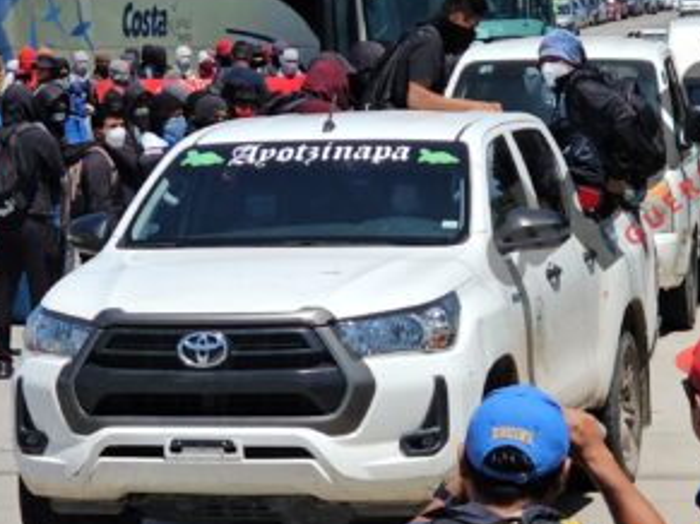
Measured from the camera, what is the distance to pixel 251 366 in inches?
366

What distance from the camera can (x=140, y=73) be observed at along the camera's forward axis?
25.5 metres

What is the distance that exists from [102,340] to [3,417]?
504 cm

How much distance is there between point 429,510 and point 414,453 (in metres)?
4.37

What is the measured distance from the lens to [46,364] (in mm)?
9583

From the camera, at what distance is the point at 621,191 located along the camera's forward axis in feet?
41.2

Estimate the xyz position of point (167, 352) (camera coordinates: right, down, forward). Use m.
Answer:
(-0.69, 0.34, 9.32)

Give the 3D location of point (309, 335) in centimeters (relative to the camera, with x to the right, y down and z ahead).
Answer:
(-15, 27, 922)

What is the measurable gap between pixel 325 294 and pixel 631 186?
12.2 feet

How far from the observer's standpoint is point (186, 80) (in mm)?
22207

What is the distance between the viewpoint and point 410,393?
925 cm

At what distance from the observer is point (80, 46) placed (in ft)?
104

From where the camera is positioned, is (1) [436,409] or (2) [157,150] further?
(2) [157,150]

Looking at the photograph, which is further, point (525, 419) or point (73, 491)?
point (73, 491)

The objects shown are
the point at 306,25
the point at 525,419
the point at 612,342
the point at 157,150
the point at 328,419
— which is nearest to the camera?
the point at 525,419

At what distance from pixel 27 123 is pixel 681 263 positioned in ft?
14.7

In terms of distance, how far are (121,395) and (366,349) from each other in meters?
0.95

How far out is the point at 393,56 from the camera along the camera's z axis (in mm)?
14928

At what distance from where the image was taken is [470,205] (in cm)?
1043

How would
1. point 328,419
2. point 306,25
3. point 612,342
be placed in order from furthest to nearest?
point 306,25
point 612,342
point 328,419

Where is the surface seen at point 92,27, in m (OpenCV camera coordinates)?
(-3.30, -3.01, 31.43)

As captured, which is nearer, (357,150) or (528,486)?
(528,486)

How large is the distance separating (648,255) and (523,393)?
322 inches
